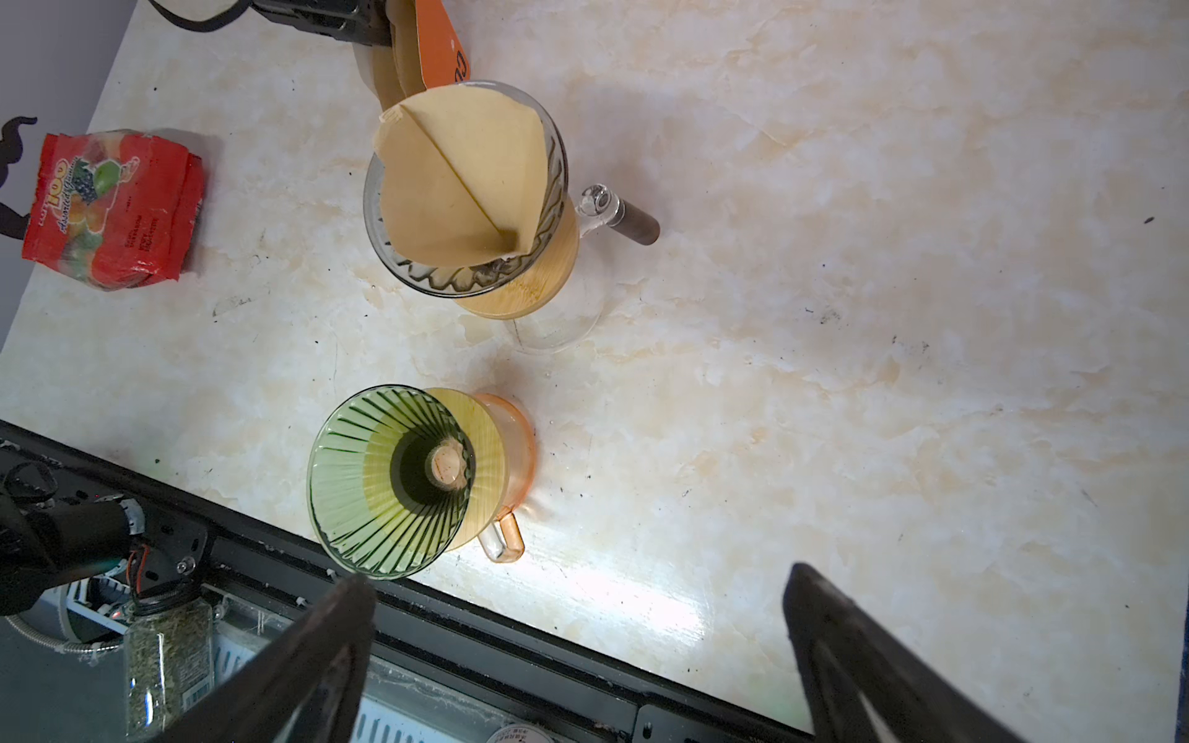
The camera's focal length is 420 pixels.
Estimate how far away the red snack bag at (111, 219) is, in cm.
40.1
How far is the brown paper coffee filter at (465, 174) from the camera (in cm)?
21.3
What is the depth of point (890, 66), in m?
0.368
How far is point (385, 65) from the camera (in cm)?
35.6
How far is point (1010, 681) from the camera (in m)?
0.294
